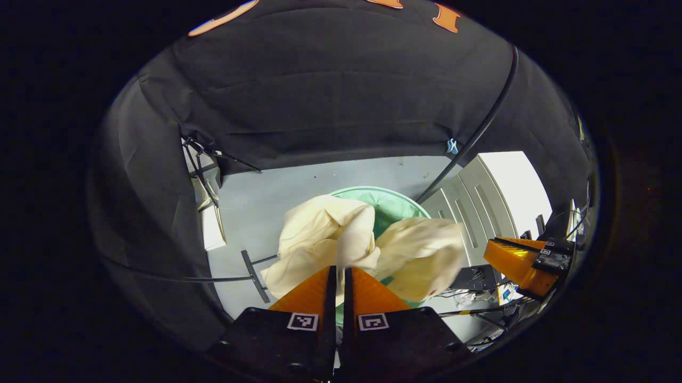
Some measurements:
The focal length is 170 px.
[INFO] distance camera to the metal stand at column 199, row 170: 0.672 meters
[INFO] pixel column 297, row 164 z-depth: 1.020 meters
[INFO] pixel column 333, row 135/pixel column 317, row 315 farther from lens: Pixel column 333, row 135
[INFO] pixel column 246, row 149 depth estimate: 0.782 meters
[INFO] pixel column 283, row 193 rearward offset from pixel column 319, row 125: 0.199 meters
